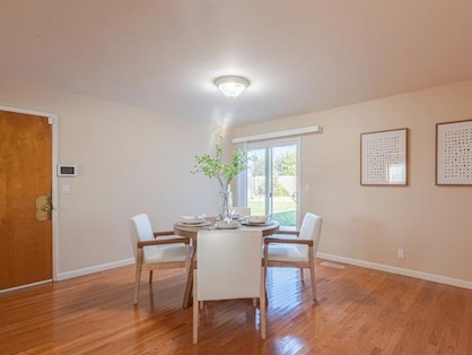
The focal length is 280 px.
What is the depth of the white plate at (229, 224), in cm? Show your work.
Endpoints: (214, 225), (240, 224)
Physical size ≈ 25.1 cm
Size in the image = √((240 - 214)² + (225 - 224)²) = 26 px
Distance = focal length × physical size / size in the image = 280 × 25.1 / 26 = 270.3 cm
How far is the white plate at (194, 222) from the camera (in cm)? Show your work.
Endpoints: (179, 222), (206, 223)
Physical size ≈ 28.8 cm
Size in the image = √((206 - 179)² + (223 - 222)²) = 27 px
Distance = focal length × physical size / size in the image = 280 × 28.8 / 27 = 298.7 cm
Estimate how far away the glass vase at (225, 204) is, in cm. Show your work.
Endpoints: (228, 185), (226, 220)
Physical size ≈ 38.4 cm
Size in the image = √((228 - 226)² + (220 - 185)²) = 35 px
Distance = focal length × physical size / size in the image = 280 × 38.4 / 35 = 307.2 cm
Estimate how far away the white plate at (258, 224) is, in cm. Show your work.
Endpoints: (241, 224), (273, 223)
Physical size ≈ 32.3 cm
Size in the image = √((273 - 241)² + (224 - 223)²) = 32 px
Distance = focal length × physical size / size in the image = 280 × 32.3 / 32 = 282.6 cm
